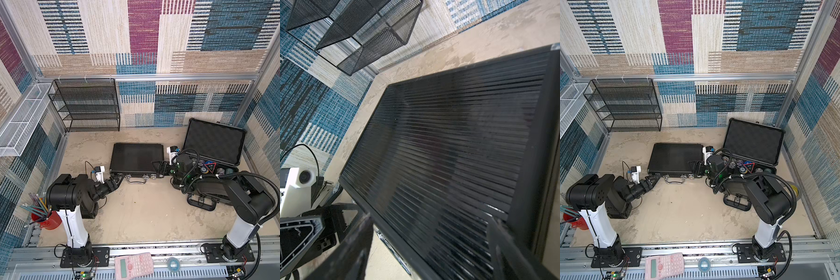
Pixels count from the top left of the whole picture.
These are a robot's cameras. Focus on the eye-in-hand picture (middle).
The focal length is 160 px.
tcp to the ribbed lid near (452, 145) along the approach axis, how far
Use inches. 3.2 inches.
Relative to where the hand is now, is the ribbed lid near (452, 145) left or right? Right.
